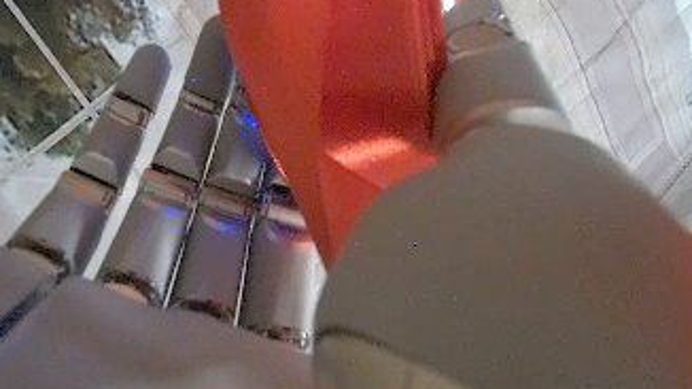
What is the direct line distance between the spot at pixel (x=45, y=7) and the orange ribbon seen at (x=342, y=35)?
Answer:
It comes to 27.2 cm.
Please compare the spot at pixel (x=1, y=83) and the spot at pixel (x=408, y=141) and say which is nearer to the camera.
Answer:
The spot at pixel (x=408, y=141) is closer.
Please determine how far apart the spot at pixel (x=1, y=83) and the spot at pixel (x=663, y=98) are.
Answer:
Close to 56.3 cm.
